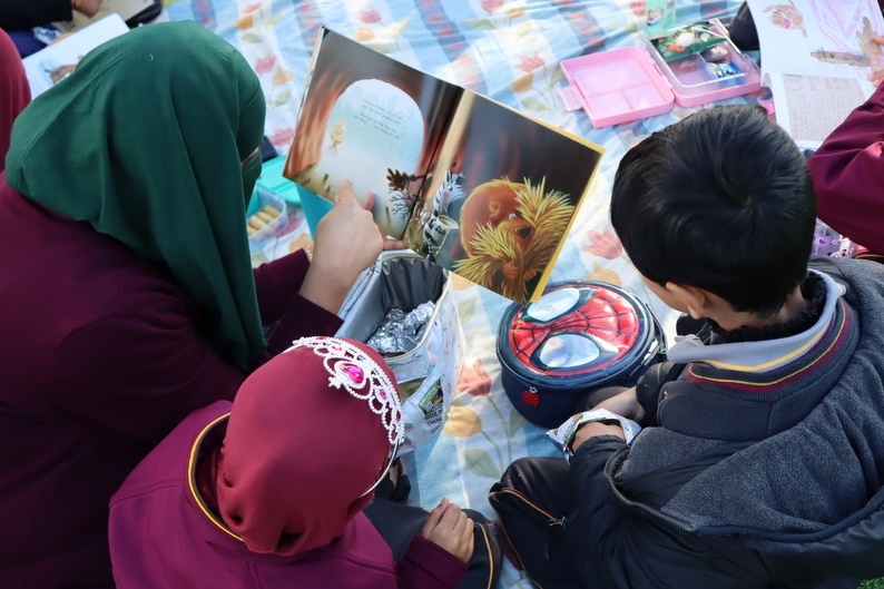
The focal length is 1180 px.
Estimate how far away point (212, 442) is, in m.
1.36
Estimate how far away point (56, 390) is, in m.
1.32
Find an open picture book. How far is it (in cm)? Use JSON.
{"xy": [440, 165], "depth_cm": 160.0}
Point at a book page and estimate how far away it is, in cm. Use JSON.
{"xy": [501, 198], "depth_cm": 159.7}
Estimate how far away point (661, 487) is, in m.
1.31
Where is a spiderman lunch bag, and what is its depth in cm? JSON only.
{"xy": [575, 347], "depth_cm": 170.4}
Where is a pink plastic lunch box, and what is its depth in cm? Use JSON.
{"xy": [650, 81], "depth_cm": 216.2}
